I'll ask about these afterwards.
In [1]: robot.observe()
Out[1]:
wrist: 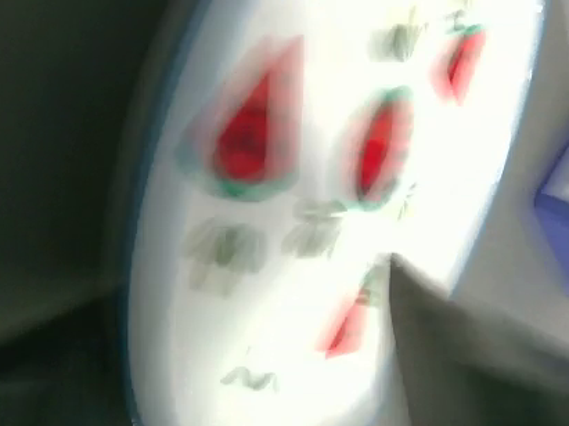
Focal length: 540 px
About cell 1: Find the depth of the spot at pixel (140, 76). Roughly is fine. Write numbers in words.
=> one hundred nineteen millimetres
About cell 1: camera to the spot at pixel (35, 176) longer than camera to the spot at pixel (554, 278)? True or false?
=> false
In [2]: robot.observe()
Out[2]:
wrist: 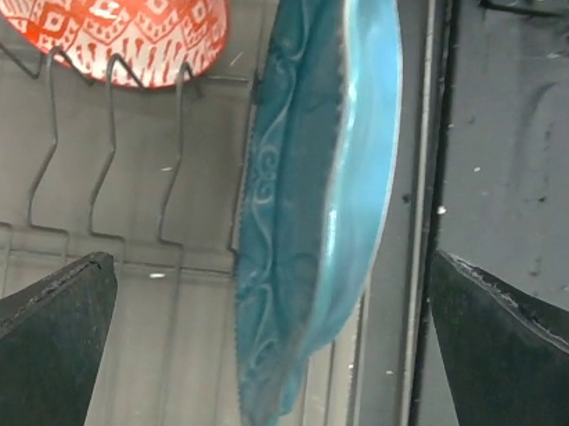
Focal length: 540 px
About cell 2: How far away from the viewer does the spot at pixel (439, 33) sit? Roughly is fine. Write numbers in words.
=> three hundred forty millimetres
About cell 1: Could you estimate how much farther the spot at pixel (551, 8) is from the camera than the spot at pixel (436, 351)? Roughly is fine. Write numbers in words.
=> one hundred seventy-two millimetres
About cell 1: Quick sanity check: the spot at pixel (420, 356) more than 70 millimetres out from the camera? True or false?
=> true
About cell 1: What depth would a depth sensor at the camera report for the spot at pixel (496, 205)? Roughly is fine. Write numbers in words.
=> three hundred eight millimetres
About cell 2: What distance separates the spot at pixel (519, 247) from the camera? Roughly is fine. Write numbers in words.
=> three hundred twenty-three millimetres
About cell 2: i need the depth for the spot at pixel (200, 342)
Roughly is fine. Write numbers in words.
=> three hundred seven millimetres
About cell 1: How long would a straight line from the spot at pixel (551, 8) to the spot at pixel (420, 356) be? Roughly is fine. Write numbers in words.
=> two hundred twenty-eight millimetres
